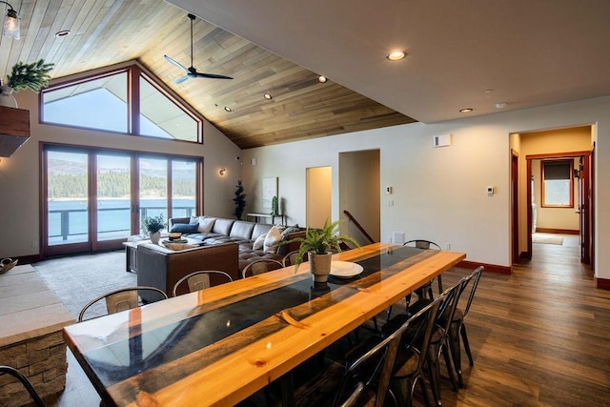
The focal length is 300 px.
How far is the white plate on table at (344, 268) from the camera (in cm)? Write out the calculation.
Endpoints: (330, 266), (363, 271)
Actual size ≈ 23.1 cm
Apparent size = sqrt((363 - 330)^2 + (271 - 266)^2) = 33 px
Depth = focal length * actual size / apparent size = 300 * 23.1 / 33 = 210.0 cm
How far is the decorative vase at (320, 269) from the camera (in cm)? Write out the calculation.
Endpoints: (320, 253), (320, 283)
Actual size ≈ 18.3 cm
Apparent size = 283 - 253 = 30 px
Depth = focal length * actual size / apparent size = 300 * 18.3 / 30 = 183.0 cm
